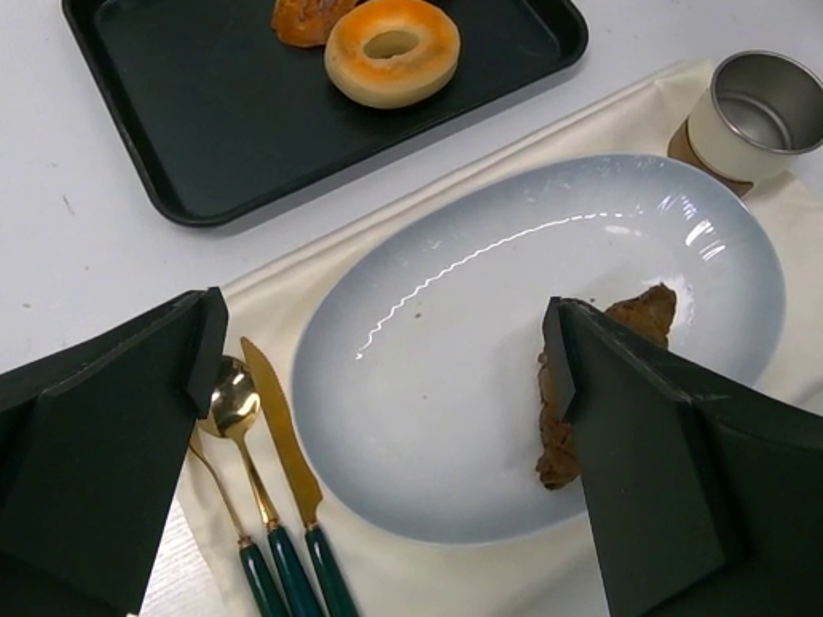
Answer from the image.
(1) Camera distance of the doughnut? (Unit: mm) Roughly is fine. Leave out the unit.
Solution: 449
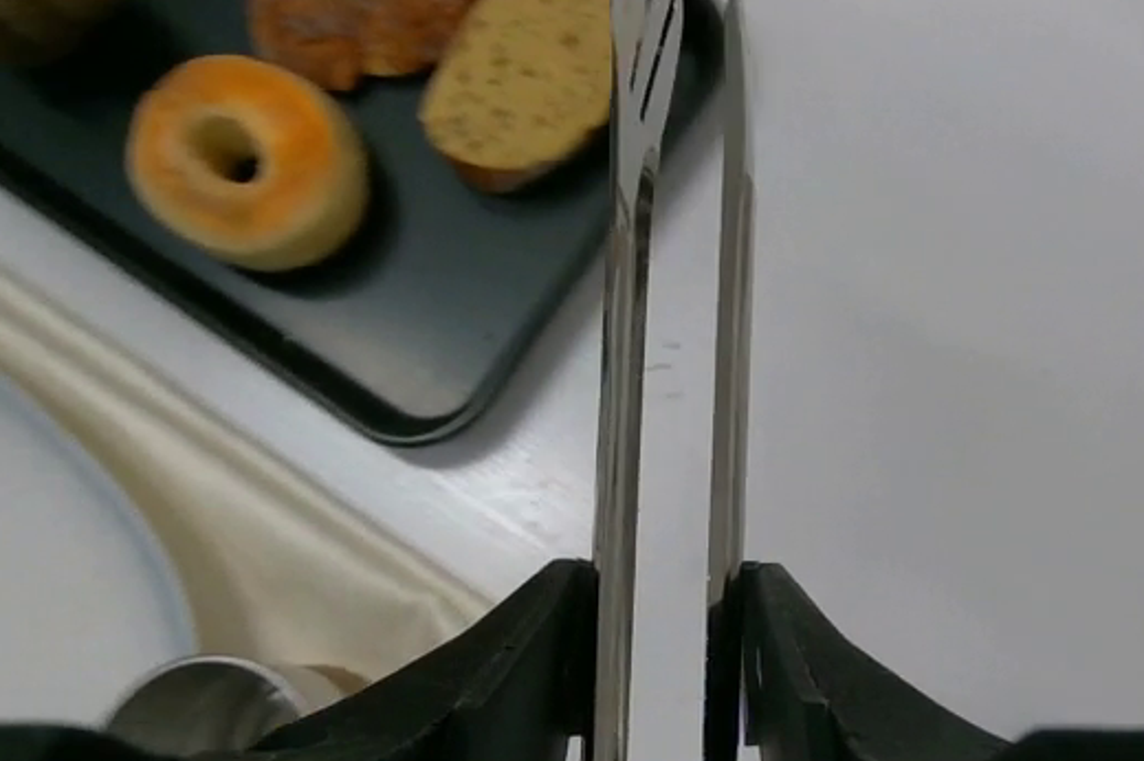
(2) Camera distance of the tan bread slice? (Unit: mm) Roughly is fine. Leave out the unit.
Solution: 361
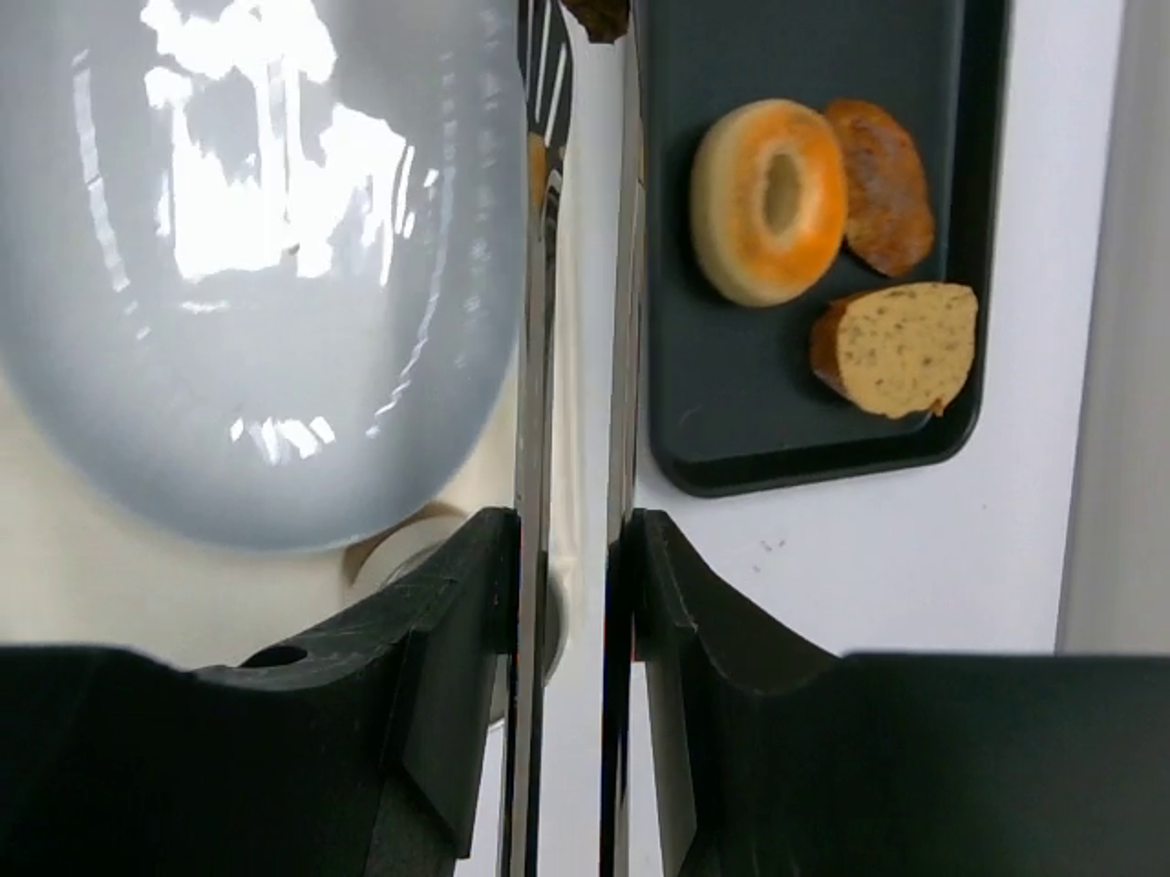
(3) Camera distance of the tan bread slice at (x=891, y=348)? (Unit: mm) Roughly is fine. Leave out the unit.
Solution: 407
